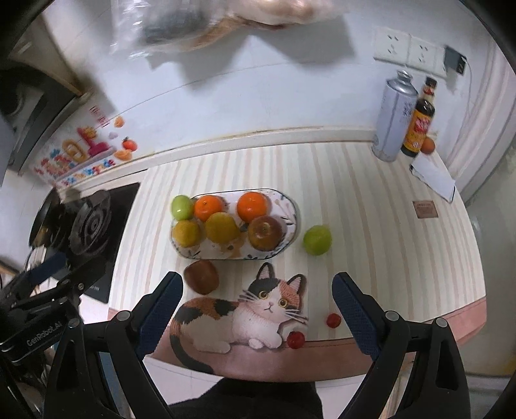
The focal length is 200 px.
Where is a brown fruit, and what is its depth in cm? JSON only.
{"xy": [202, 276], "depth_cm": 33.8}
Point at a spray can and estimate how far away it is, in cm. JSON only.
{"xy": [395, 117], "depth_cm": 32.1}
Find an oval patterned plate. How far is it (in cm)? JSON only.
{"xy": [292, 206], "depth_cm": 39.7}
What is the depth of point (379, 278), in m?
0.320
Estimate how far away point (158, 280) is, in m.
0.409
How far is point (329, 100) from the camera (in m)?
0.402
